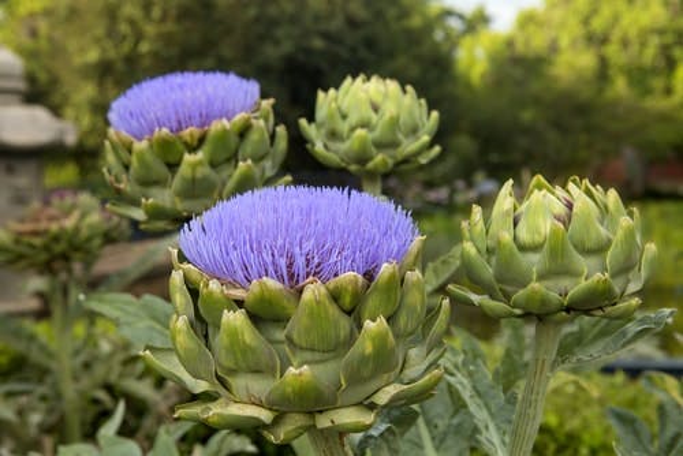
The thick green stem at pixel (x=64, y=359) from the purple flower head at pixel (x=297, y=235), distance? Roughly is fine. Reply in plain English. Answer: Close to 82 centimeters.
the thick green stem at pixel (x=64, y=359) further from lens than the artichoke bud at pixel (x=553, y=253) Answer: Yes
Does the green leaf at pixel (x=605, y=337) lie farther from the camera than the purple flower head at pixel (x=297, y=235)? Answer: Yes
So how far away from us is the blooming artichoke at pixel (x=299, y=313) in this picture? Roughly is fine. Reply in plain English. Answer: I'd say 61 centimeters.
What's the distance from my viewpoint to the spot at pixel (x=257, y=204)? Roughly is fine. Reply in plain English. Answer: It's 64 centimeters away.
